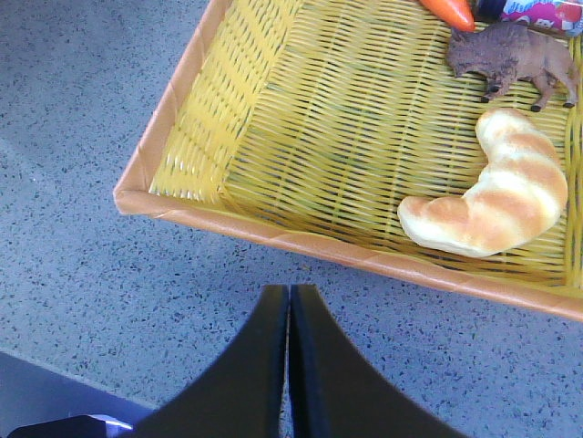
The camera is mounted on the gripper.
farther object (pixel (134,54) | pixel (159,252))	Pixel (134,54).
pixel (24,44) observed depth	36.2 centimeters.
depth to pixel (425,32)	35.3 centimeters.
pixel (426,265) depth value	20.5 centimeters.
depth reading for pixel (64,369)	26.4 centimeters.
